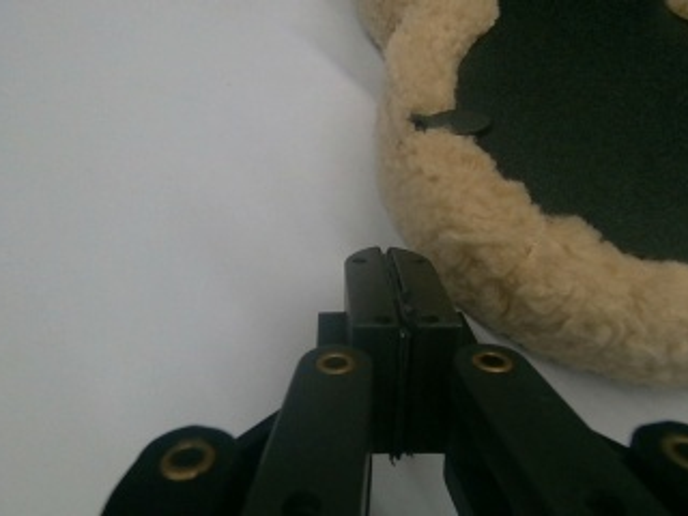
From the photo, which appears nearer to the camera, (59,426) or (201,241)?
(59,426)

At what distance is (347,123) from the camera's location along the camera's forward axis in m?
0.145

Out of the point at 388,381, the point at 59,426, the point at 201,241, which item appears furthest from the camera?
the point at 201,241

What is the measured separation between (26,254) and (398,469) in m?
0.106

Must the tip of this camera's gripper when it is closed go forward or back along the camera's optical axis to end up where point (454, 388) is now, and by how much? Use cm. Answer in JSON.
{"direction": "back", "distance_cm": 4.4}

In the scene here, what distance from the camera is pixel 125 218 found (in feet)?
0.413

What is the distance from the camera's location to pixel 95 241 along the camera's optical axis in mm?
122

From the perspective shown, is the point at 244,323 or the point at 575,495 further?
the point at 244,323

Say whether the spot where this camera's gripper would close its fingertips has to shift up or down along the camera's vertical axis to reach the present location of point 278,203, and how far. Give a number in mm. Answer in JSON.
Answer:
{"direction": "up", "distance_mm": 22}

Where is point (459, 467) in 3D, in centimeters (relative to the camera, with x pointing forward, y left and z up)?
(7.1, -1.7, -3.2)

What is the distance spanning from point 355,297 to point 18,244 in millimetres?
96

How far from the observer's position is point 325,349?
74mm

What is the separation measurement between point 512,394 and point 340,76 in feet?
0.406

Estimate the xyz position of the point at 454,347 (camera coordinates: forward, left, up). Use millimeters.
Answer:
(75, -18, -14)

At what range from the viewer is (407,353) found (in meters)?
0.076

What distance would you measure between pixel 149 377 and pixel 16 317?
3.8cm

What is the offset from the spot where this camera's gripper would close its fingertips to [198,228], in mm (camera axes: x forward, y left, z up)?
(13, 47, 14)

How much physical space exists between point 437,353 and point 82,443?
78mm

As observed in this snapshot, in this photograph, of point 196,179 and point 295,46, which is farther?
point 295,46

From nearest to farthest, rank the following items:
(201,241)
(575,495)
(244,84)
(575,495)
(201,241)
(244,84)

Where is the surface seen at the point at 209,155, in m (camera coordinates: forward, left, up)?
(0.137, 0.039, 0.030)

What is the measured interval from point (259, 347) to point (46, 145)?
9.1cm

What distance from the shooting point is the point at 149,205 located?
128 mm

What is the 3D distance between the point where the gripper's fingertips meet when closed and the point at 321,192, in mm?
35

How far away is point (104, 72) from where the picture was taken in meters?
0.153

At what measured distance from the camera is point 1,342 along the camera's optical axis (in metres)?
0.108

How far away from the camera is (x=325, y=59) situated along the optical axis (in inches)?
6.26
